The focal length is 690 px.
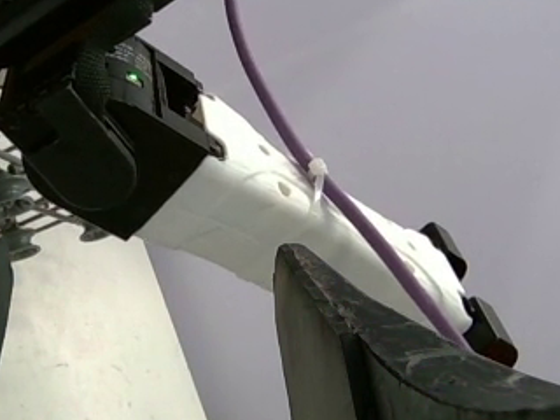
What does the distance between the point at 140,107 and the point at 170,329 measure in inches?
25.74

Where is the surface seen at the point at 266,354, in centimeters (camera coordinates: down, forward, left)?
(18.9, 91.9, 2.0)

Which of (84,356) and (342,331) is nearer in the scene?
(342,331)

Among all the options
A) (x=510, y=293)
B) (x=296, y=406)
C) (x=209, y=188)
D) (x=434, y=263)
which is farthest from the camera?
(x=510, y=293)

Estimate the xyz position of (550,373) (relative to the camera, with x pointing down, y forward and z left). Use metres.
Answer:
(0.188, 0.862, -0.307)

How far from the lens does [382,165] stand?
0.93 m

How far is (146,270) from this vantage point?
866 mm

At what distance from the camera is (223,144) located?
0.942 feet

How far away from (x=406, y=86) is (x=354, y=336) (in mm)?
870

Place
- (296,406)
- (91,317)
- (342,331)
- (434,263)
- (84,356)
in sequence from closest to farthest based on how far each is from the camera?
(342,331), (296,406), (434,263), (84,356), (91,317)

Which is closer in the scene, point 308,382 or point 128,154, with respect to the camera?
point 308,382

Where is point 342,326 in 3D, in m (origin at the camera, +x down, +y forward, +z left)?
(0.016, 0.098, -0.008)

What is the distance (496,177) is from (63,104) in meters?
0.74

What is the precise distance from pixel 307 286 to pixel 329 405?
21 mm

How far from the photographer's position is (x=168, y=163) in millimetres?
269

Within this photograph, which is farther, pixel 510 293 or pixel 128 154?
pixel 510 293

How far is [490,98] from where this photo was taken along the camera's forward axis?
2.972 feet

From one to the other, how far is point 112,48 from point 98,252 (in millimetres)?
505

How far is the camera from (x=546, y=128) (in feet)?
2.92

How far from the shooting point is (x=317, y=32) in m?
0.96

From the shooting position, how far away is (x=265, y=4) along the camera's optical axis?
0.97 m

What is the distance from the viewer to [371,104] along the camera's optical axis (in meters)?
0.94
